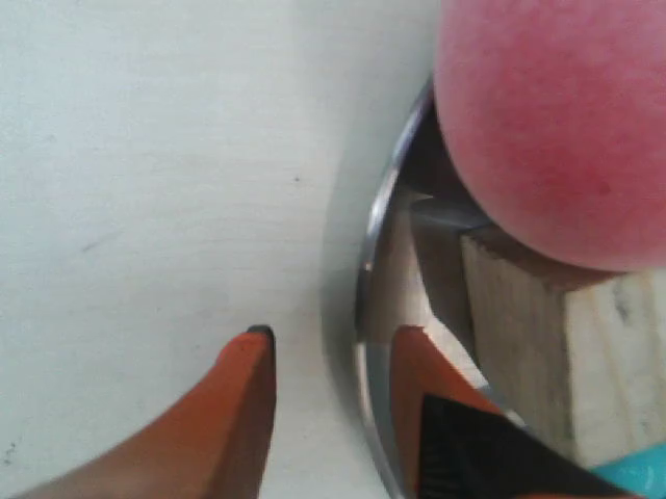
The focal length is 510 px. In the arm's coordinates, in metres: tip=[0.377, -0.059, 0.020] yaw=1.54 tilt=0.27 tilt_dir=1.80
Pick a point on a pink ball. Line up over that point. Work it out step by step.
Pink ball: at (562, 115)
Spot straight below the gripper: (306, 302)
Error right in the image ≈ 0.030 m
Error up in the image ≈ 0.058 m
Image right, in the arm's axes = (cos(yaw), sin(yaw)) = (cos(1.54), sin(1.54)) = (0.031, 1.000)
Image up, in the arm's axes = (-sin(yaw), cos(yaw)) = (-1.000, 0.031)
Move = error right · image right + error up · image up = 0.030 · (0.031, 1.000) + 0.058 · (-1.000, 0.031) = (-0.057, 0.032) m
Goal = tip + move = (0.377, -0.059) + (-0.057, 0.032) = (0.320, -0.027) m
Distance to move = √((-0.057)² + 0.032²) = 0.065 m
Lined up before moving (within 0.02 m)? 0.065 ≥ 0.02, so no
